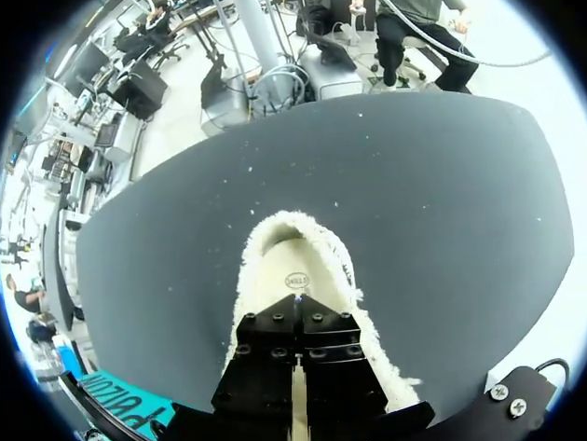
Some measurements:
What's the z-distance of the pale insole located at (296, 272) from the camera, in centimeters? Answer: It's about 12.0 cm away.
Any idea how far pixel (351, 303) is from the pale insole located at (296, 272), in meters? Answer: About 0.039 m, straight-line.
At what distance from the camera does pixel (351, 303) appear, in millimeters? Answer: Approximately 97 mm.
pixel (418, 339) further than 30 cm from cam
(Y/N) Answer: N
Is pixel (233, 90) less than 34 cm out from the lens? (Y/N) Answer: N
